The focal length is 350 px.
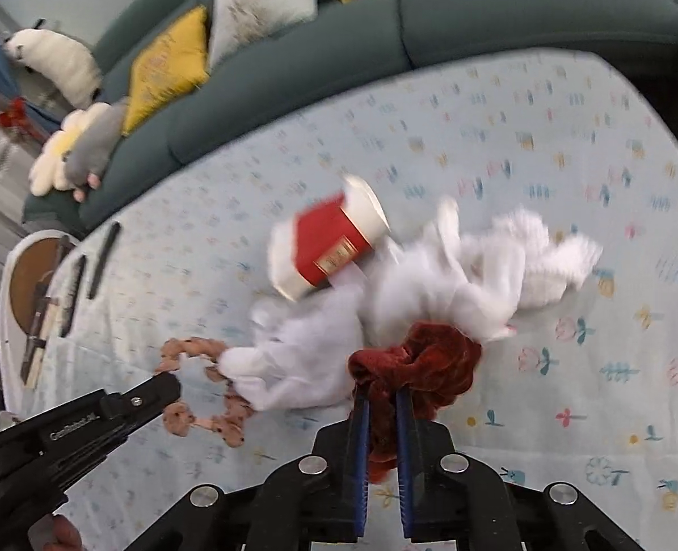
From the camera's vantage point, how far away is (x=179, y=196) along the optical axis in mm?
483

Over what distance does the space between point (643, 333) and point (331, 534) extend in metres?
0.20

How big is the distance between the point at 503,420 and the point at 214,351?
0.601ft

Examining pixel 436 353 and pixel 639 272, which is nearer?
pixel 436 353

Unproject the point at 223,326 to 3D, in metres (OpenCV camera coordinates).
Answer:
(-0.104, 0.044, 0.302)

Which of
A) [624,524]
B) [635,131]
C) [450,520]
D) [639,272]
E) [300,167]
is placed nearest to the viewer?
[450,520]

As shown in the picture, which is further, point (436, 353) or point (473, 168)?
point (473, 168)

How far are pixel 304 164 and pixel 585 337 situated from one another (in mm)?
307

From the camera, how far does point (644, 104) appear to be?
0.679 feet

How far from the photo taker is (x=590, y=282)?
175 millimetres

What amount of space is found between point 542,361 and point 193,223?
0.41 metres

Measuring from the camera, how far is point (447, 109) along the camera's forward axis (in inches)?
12.12

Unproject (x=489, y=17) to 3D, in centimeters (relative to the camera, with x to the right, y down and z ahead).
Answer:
(28.0, -54.0, 52.6)

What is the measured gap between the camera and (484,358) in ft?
0.61

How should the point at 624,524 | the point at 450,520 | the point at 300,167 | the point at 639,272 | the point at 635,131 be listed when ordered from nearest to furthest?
the point at 450,520, the point at 624,524, the point at 639,272, the point at 635,131, the point at 300,167

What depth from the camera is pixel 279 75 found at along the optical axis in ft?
2.43

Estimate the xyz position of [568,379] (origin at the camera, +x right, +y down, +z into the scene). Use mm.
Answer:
(125, 56, 157)

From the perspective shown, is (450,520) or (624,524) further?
(624,524)

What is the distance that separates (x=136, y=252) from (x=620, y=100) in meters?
0.64

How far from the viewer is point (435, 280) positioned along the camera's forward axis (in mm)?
167

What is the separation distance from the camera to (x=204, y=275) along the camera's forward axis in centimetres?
35.2

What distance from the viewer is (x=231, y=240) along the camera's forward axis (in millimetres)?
358

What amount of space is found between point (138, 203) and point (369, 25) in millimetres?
617
